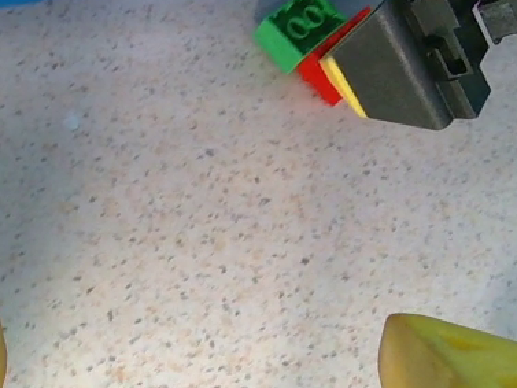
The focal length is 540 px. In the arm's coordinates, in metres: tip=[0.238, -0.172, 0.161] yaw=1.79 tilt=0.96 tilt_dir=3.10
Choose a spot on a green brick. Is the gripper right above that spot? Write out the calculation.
Green brick: pixel (295, 30)
Spot straight below the gripper: (68, 374)
Offset right in the picture ≈ 0.109 m
Offset up in the picture ≈ 0.187 m
Picture right, in the arm's axes = (cos(yaw), sin(yaw)) = (cos(1.79), sin(1.79)) = (-0.217, 0.976)
Picture up, in the arm's axes = (-sin(yaw), cos(yaw)) = (-0.976, -0.217)
Move = offset right · picture right + offset up · picture up = 0.109 · (-0.217, 0.976) + 0.187 · (-0.976, -0.217) = (-0.206, 0.066) m
New position = tip + move = (0.238, -0.172) + (-0.206, 0.066) = (0.032, -0.106) m
Length of the move = √((-0.206)² + 0.066²) = 0.216 m
Lined up (within 0.02 m)? 0.216 ≥ 0.02, so no
